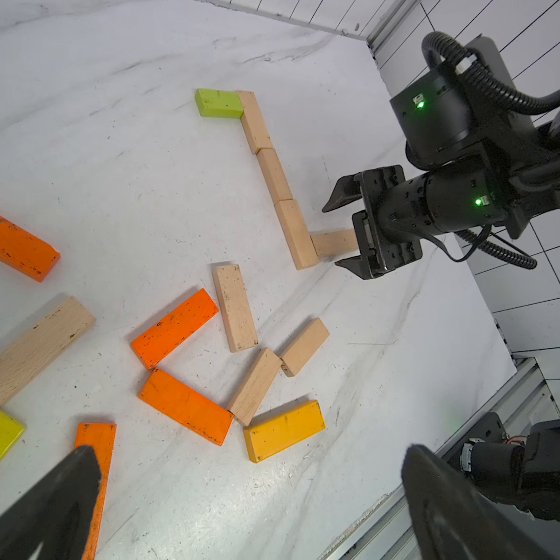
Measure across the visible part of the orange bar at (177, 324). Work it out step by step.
True span ≈ 8.9 cm
Edge pixels: (139, 357), (210, 297)
Span in pixels = √((210 - 139)² + (357 - 297)²) = 93 px
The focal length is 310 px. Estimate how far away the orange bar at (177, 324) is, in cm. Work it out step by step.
Distance from the camera = focal length · true span / span in pixels = 310 · 8.9 / 93 = 29.7 cm
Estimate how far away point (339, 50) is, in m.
0.618
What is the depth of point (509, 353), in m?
0.624
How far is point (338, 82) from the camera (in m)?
0.583
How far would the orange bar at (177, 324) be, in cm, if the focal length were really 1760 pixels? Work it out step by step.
Distance from the camera = focal length · true span / span in pixels = 1760 · 8.9 / 93 = 168.4 cm
